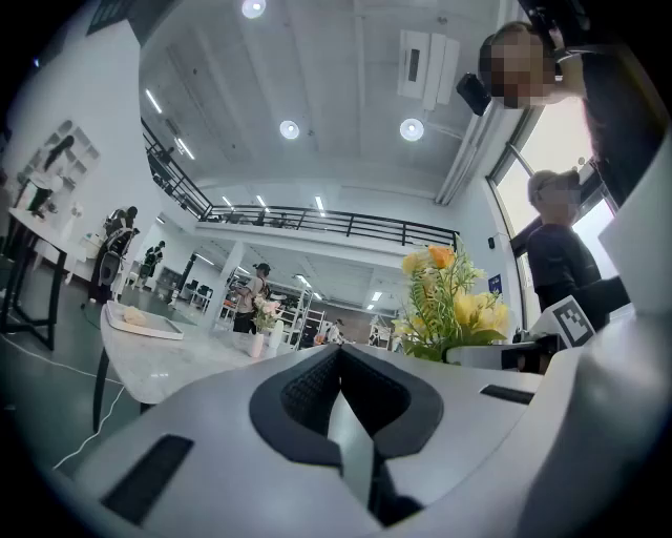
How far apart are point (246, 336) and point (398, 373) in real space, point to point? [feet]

4.5

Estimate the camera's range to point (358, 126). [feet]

10.0

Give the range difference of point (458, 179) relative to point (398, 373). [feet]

9.2

